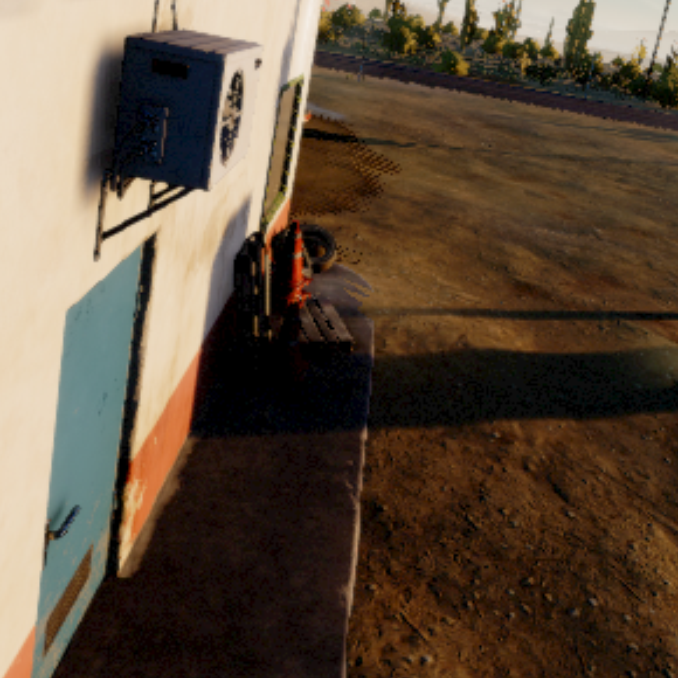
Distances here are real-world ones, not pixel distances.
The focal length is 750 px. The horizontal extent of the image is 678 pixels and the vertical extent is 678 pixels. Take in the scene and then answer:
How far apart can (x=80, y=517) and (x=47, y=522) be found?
0.51 metres

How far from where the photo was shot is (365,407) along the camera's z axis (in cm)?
708

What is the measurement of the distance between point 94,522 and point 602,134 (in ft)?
82.0

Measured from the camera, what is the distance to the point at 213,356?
22.1 feet

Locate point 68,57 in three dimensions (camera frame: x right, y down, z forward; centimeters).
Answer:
(-87, -93, 244)

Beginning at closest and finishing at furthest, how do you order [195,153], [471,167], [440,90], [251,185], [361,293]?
1. [195,153]
2. [251,185]
3. [361,293]
4. [471,167]
5. [440,90]

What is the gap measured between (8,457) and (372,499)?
11.5 feet

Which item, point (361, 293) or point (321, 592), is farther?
point (361, 293)

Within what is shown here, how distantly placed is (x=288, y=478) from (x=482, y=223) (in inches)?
336

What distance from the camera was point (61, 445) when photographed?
142 inches

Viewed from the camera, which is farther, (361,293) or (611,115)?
(611,115)

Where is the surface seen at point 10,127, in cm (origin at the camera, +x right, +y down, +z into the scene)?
(-93, -62, 220)

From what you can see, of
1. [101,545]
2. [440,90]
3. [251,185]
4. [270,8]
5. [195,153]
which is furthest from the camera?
[440,90]

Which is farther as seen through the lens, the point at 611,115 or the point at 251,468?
the point at 611,115

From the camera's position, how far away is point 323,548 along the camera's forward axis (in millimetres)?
5417

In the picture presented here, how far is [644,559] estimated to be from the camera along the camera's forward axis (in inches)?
224

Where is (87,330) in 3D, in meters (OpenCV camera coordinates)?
(-1.09, -0.08, 3.55)

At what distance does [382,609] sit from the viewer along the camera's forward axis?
16.5 feet

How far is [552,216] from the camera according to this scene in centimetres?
1470

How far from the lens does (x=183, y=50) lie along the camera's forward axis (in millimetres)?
2741

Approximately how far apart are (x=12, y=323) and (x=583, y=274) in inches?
406

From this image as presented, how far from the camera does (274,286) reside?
837 cm

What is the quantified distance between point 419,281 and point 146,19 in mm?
7428
